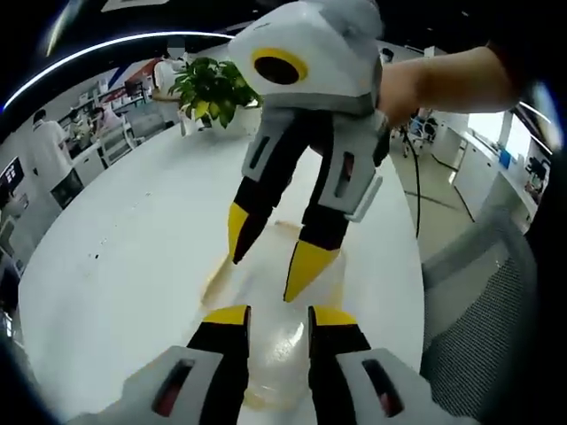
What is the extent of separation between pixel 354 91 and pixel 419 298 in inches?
10.76

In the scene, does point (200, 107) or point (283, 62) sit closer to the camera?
point (283, 62)

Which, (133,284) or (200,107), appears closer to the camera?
(133,284)

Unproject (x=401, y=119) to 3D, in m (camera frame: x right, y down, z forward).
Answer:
(0.095, -0.078, 0.110)

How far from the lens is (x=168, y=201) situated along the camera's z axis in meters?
0.372

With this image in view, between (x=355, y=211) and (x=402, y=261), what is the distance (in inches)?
8.90

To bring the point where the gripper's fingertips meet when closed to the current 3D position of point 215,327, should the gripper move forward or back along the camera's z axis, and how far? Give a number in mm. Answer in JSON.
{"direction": "back", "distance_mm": 48}

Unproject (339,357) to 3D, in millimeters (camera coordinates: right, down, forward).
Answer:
(22, 52, 54)

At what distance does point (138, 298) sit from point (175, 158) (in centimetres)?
49.7

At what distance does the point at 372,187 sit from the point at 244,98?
592mm

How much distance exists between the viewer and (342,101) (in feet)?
0.272

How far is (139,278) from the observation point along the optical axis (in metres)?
0.231

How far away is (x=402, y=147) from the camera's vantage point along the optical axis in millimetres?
2759

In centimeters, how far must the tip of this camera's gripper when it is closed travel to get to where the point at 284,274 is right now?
12.2

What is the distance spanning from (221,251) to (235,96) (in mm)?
493

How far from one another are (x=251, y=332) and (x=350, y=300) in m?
0.128

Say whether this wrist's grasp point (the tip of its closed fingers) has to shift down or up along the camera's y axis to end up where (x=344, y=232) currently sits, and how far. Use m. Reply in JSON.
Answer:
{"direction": "up", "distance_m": 0.043}

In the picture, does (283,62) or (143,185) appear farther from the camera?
(143,185)

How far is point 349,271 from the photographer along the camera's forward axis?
24.3 centimetres

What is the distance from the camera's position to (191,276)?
0.240m

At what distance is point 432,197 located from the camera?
1770 millimetres

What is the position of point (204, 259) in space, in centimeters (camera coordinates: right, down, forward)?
(-11.5, 6.2, 26.2)

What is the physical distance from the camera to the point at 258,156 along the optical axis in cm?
13.5

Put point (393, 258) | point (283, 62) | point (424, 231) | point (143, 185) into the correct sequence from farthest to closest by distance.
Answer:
point (424, 231) > point (143, 185) > point (393, 258) > point (283, 62)

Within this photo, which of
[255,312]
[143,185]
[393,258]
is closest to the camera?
[255,312]

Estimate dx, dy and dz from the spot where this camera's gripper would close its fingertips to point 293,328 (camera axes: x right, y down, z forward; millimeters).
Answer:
(17, 77, 66)

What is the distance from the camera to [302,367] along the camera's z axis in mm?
156
